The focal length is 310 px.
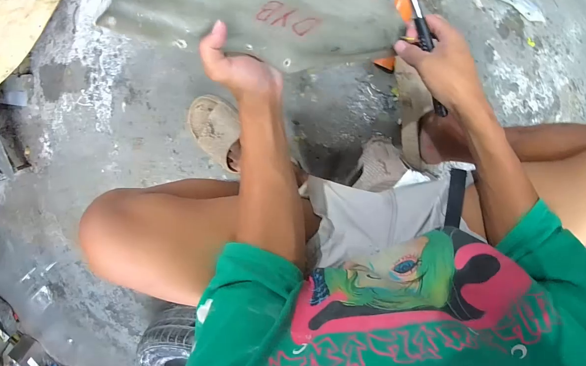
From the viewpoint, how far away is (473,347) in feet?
0.590

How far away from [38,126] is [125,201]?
794mm

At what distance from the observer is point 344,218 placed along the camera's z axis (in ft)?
1.423

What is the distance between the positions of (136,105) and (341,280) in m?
0.670

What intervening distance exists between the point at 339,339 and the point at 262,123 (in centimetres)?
23.6

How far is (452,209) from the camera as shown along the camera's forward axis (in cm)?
38.6

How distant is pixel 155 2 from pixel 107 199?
0.826 ft

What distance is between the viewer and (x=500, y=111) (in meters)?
0.581

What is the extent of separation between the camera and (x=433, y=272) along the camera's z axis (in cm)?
30.0

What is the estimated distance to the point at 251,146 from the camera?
340 mm

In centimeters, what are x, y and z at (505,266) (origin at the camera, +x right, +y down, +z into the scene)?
(21.2, 8.3, 24.1)

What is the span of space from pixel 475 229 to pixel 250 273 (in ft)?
1.013

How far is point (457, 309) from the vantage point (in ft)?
0.806

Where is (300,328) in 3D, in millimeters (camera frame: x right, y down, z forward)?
(9, 144, 279)

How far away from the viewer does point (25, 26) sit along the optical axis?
0.480 meters

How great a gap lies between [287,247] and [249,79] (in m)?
0.191

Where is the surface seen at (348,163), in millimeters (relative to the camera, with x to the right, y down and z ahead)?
(126, -44, 682)

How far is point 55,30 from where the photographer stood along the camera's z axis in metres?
0.615
